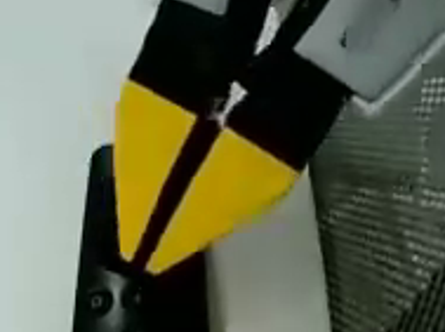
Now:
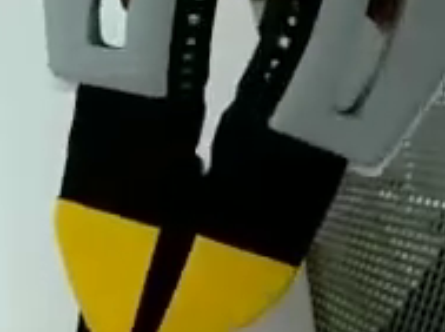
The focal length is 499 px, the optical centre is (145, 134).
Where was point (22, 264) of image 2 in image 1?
[43, 247]
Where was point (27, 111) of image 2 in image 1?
[49, 99]
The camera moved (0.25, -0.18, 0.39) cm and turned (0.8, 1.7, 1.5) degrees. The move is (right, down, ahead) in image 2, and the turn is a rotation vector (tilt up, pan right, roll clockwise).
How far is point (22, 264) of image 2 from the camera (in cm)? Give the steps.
Match in image 1: (43, 247)
Lens distortion: too large to triangulate
Depth by eye ≈ 16.2 cm
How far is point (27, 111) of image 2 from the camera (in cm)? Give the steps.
Match in image 1: (49, 99)
Lens distortion: small
With the camera's turn undone = (49, 99) rotated by (-0.8, -1.7, -1.5) degrees = (33, 109)
Shift in x = 33 − 27 = 6 px, too small to triangulate
Depth by eye ≈ 22.5 cm
